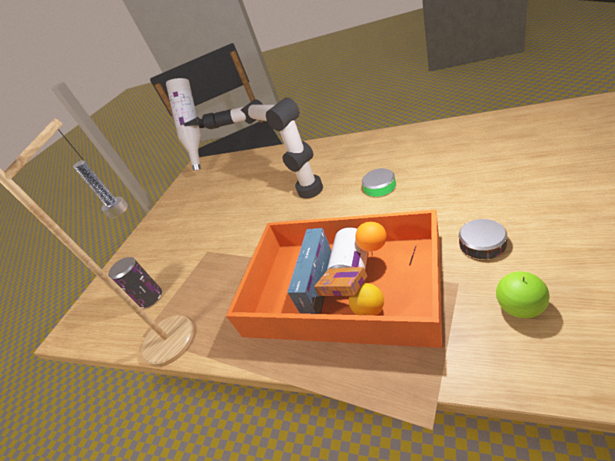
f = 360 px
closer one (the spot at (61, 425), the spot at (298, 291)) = The spot at (298, 291).
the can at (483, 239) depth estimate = 687 mm.
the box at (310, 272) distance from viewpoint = 679 mm.
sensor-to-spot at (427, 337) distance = 583 mm.
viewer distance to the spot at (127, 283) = 829 mm.
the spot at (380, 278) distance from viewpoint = 734 mm.
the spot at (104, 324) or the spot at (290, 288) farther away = The spot at (104, 324).
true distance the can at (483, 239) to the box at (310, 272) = 332 mm.
